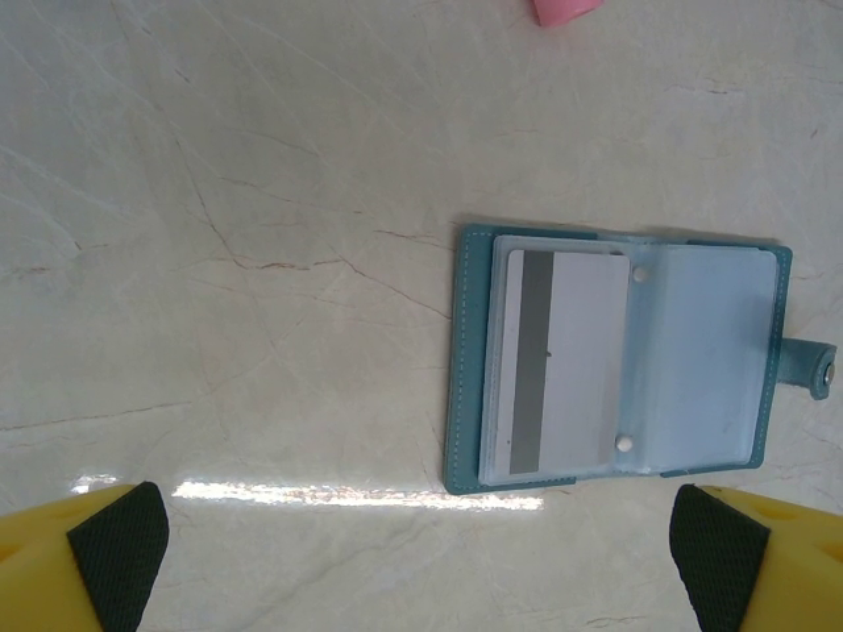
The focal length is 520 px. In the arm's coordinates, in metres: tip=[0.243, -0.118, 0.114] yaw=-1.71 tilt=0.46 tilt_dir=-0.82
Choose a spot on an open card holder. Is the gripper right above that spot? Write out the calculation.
Open card holder: pixel (698, 357)
Going straight down, the gripper lands at: (333, 390)
Offset right in the picture ≈ 0.152 m
Offset up in the picture ≈ 0.004 m
Picture right, in the arm's axes = (cos(yaw), sin(yaw)) = (cos(-1.71), sin(-1.71)) = (-0.139, -0.990)
Picture up, in the arm's axes = (-sin(yaw), cos(yaw)) = (0.990, -0.139)
Move = offset right × picture right + offset up × picture up = 0.152 × (-0.139, -0.990) + 0.004 × (0.990, -0.139) = (-0.017, -0.151) m
New position = tip + move = (0.243, -0.118) + (-0.017, -0.151) = (0.226, -0.269) m
Distance to move = √((-0.017)² + (-0.151)²) = 0.152 m
Lined up (within 0.02 m)? 0.152 ≥ 0.02, so no
